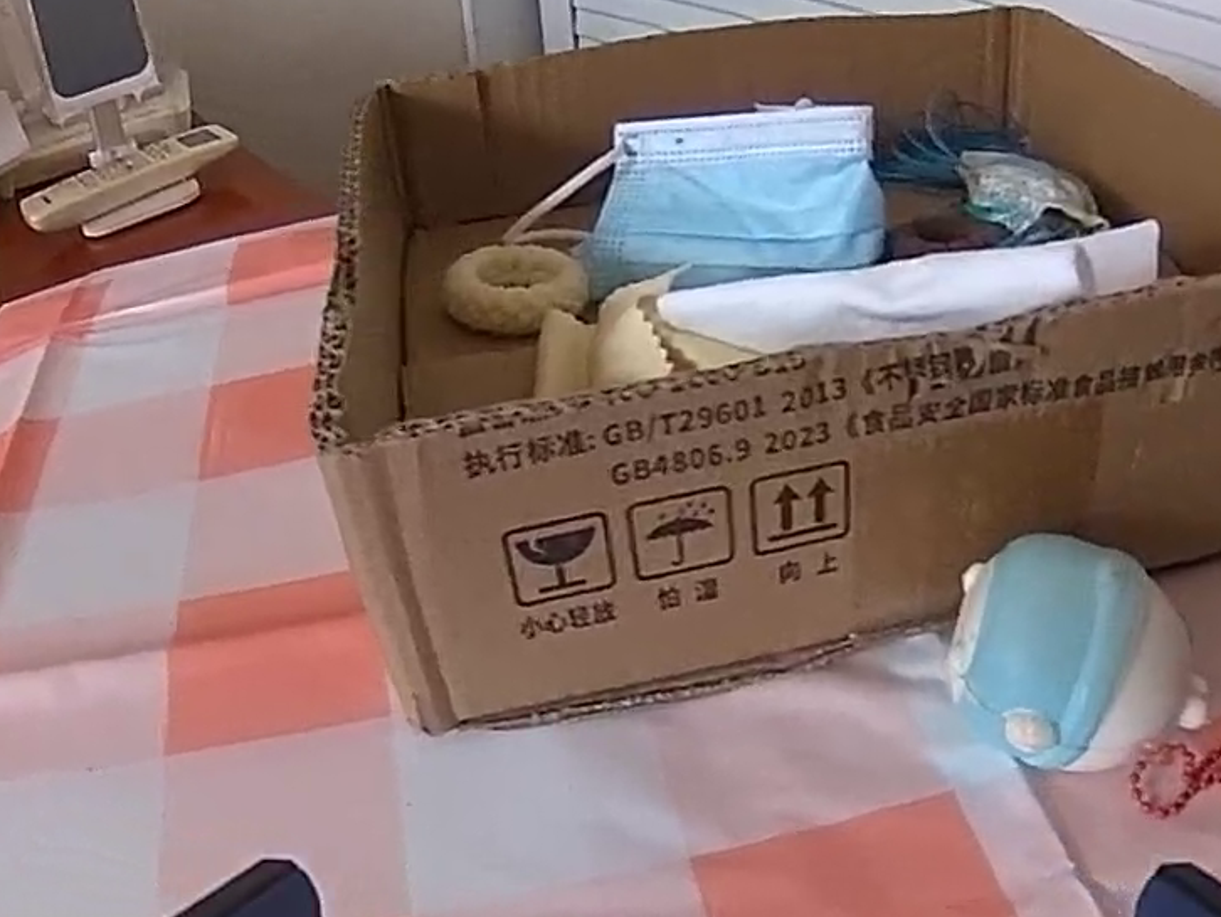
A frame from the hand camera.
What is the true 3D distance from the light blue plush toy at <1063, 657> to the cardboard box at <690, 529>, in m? Approximately 0.076 meters
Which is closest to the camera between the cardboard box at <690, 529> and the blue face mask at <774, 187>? The cardboard box
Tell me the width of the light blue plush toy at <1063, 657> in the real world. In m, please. Approximately 0.044 meters
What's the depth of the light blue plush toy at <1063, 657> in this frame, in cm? Approximately 22.7 centimeters
